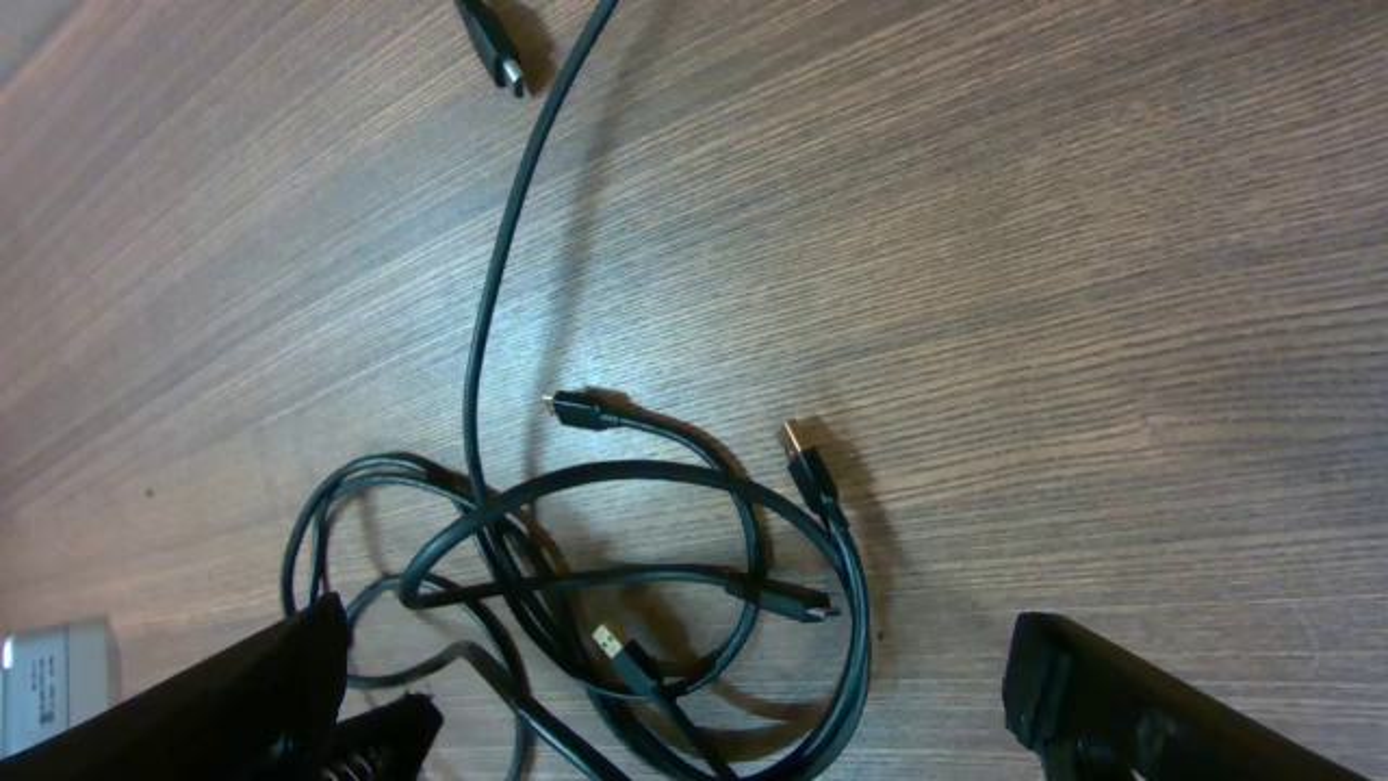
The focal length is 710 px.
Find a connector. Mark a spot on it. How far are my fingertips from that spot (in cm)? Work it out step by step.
Where the fingertips would meet: at (685, 647), depth ≈ 9.5 cm
Connector: at (575, 408), depth ≈ 27.7 cm
Ahead = object depth − fingertip depth = 27.7 − 9.5 = 18.2 cm
Right of the fingertips ≈ -4.4 cm
Down from the fingertips ≈ -2.7 cm
Distance = √(ahead² + right² + down²) = √(18.2² + (-4.4)² + (-2.7)²) = 18.9 cm
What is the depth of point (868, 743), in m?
0.245
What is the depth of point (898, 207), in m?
0.224
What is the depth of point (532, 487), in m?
0.287
